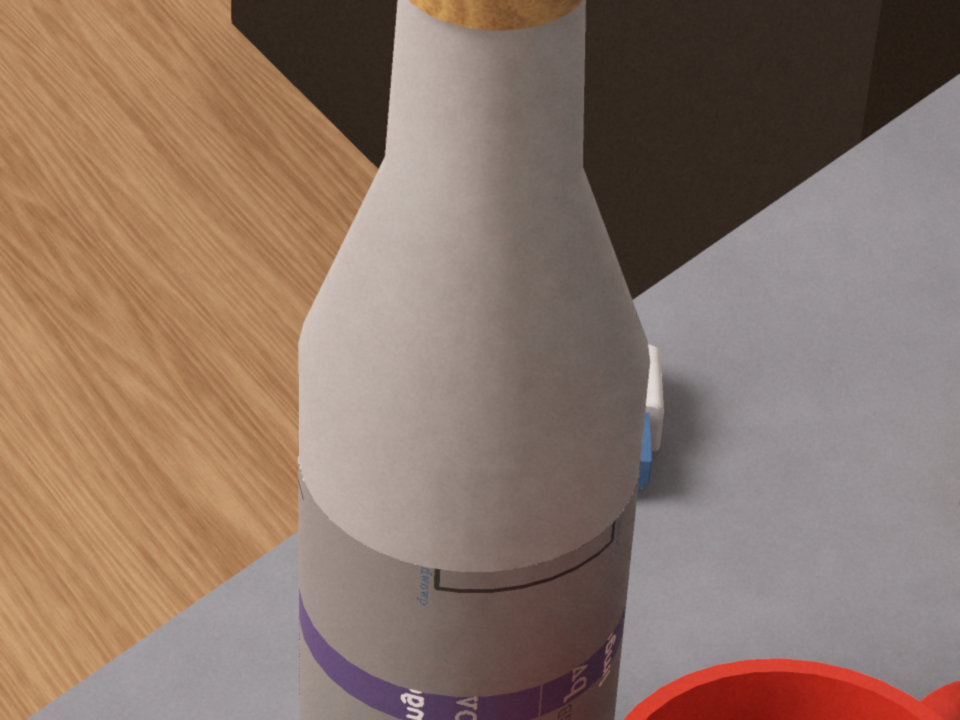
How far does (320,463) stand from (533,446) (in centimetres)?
4.0

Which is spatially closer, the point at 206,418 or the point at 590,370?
the point at 590,370

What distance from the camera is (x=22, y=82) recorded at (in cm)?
216.4

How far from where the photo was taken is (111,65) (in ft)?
7.169

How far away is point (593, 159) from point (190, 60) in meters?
0.481

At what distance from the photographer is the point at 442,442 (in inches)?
18.46

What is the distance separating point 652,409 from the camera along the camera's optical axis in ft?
2.198

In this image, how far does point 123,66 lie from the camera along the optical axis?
7.168ft

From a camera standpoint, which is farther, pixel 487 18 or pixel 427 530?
pixel 427 530

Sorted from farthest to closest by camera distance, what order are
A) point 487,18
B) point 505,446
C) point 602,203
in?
1. point 602,203
2. point 505,446
3. point 487,18

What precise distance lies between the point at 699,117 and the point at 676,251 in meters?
0.107

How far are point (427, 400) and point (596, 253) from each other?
0.036m

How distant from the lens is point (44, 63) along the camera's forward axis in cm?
218.4

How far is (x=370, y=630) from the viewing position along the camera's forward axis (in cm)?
50.1

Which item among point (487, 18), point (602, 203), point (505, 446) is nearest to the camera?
point (487, 18)

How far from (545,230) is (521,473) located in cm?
4.1

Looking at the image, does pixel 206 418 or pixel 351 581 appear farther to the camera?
pixel 206 418

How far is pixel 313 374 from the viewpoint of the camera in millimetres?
483

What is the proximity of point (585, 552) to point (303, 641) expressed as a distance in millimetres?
63

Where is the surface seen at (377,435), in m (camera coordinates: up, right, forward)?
(-0.012, -0.017, 0.473)

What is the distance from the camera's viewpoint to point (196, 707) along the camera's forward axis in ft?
2.014

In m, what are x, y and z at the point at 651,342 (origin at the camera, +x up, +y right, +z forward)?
(0.004, 0.042, 0.710)

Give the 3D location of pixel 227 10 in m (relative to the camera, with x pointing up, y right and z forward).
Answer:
(0.271, -0.196, 2.247)
